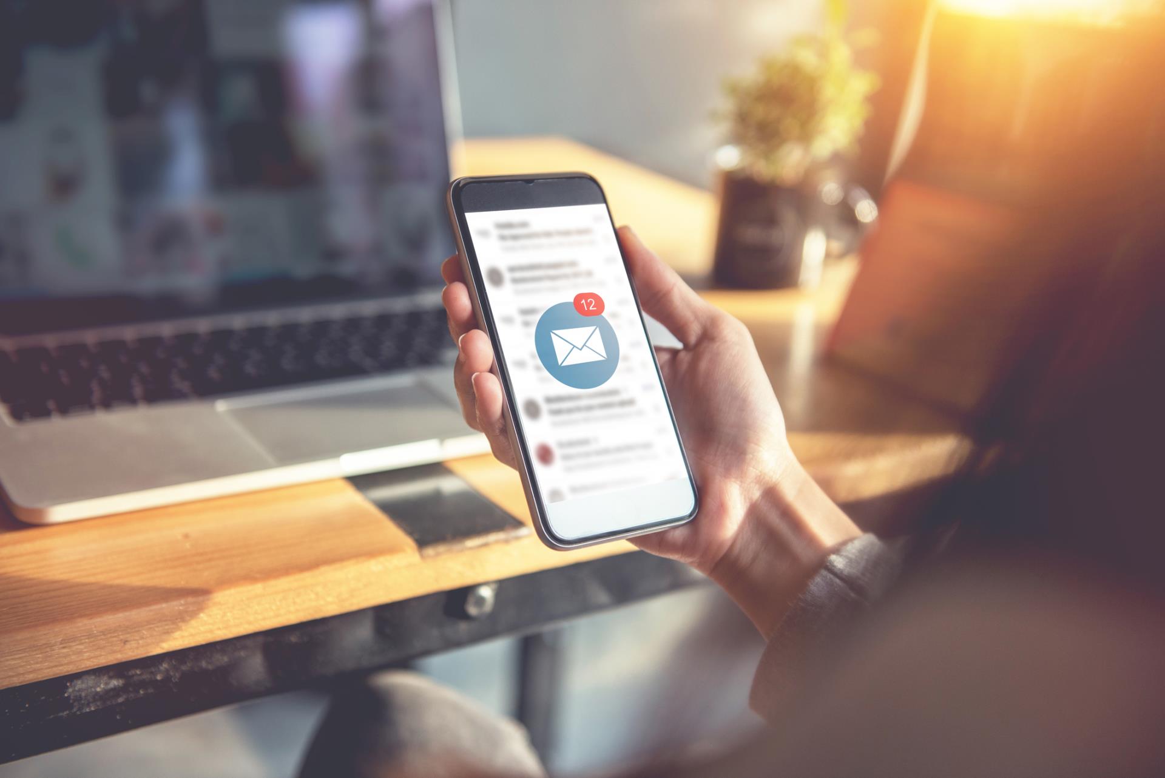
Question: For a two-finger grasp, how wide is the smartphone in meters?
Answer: Just about 0.061 m.

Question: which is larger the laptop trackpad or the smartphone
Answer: The smartphone is the larger one.

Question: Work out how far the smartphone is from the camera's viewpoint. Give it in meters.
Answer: The camera is 0.487 m from the smartphone.

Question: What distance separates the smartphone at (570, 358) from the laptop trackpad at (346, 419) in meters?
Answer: I'd say 0.127 m.

